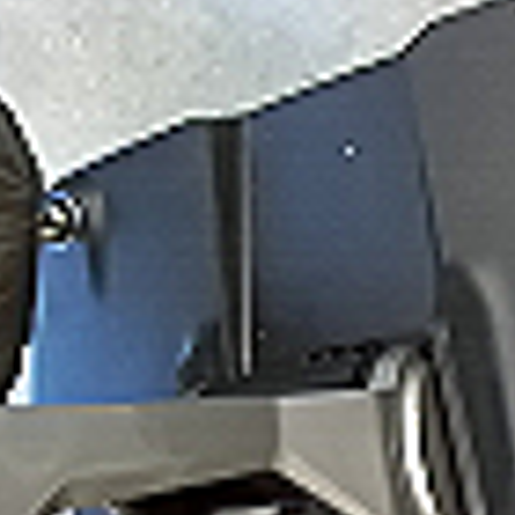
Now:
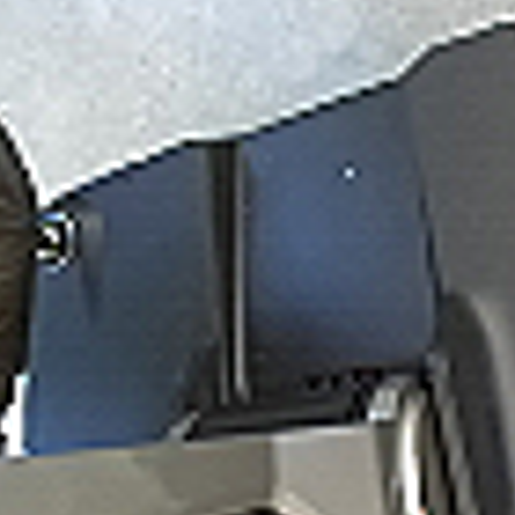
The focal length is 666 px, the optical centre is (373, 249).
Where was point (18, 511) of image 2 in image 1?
[22, 457]
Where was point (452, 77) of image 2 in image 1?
[452, 51]
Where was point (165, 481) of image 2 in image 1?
[171, 436]
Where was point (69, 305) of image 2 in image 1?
[76, 283]
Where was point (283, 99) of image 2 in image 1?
[285, 80]
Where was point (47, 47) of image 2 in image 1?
[51, 32]
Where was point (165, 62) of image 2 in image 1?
[168, 45]
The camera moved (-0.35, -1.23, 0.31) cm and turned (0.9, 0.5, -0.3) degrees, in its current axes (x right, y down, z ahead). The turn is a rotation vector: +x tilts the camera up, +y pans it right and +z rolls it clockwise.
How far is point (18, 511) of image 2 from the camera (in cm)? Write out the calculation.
In image 1: (22, 457)
Lens distortion: small
Without the rotation = (22, 457) rotated by (-0.9, -0.5, 0.3) degrees = (12, 468)
Parallax in y = 468 - 511 = -43 px
Pixels from centre = 468 - 249 = 219 px
Depth = (focal length * move down - pixels from centre * move ahead) / parallax = (666 * (-1.23) - 219 * 0.31) / (-43) = (-819.18 - 67.89) / (-43) = -887.07 / (-43) = 20.6 cm
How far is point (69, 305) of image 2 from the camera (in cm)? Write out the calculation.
In image 1: (76, 283)
Lens distortion: small
Without the rotation = (76, 283) rotated by (-0.9, -0.5, 0.3) degrees = (69, 292)
Parallax in y = 292 - 305 = -13 px
Pixels from centre = 292 - 249 = 43 px
Depth = (focal length * move down - pixels from centre * move ahead) / parallax = (666 * (-1.23) - 43 * 0.31) / (-13) = (-819.18 - 13.33) / (-13) = -832.51 / (-13) = 64.0 cm
